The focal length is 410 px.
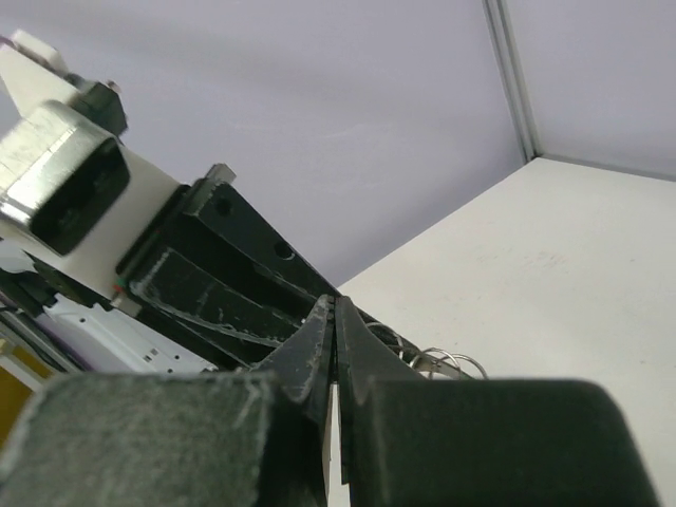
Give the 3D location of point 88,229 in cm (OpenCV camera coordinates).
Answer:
(-9.6, -1.0, 15.6)

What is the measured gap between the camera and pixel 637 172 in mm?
692

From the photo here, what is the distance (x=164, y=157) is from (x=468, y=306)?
1.785 feet

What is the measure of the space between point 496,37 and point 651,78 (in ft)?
0.971

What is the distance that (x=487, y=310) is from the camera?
1.931 feet

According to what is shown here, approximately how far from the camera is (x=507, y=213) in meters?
0.754

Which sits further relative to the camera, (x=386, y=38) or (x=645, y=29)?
(x=386, y=38)

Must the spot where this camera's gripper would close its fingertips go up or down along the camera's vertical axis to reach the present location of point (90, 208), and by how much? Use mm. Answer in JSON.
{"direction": "up", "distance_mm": 35}

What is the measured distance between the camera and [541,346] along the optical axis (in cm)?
50.0

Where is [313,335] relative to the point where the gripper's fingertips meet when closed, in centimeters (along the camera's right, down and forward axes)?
(-0.5, 0.2, -4.6)

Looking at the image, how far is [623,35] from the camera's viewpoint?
600 millimetres

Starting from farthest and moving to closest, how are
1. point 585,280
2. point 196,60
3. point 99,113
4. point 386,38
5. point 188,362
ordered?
point 386,38 → point 196,60 → point 585,280 → point 188,362 → point 99,113

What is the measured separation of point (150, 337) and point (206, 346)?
326 millimetres

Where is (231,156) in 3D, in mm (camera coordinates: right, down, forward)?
(-188, -174, 717)

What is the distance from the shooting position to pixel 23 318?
0.656m

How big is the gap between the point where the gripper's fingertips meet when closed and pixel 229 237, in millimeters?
58

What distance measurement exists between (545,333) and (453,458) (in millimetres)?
549

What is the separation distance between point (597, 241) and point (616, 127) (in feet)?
0.784

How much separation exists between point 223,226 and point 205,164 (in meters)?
0.582

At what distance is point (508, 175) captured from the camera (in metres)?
0.927

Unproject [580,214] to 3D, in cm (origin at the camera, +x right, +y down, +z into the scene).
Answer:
(39.1, -6.7, 66.1)

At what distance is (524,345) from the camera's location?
0.512 metres

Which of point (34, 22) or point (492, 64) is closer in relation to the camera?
point (34, 22)

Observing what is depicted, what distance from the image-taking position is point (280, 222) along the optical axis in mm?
789

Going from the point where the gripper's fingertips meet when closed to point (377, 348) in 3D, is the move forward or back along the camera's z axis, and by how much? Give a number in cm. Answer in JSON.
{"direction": "back", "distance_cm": 5.3}

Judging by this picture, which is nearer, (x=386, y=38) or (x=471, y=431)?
(x=471, y=431)

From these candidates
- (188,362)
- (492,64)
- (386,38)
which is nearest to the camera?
(188,362)
